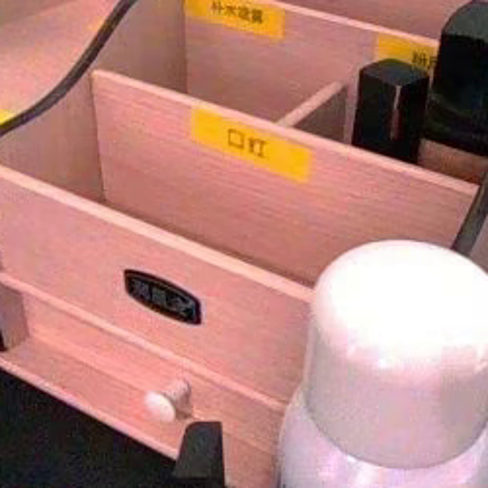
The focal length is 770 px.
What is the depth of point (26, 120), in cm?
27.6
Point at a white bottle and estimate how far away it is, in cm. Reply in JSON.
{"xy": [389, 455], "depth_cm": 13.3}
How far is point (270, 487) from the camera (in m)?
0.26
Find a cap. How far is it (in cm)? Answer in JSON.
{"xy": [410, 328], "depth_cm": 12.7}
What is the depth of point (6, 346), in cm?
30.3
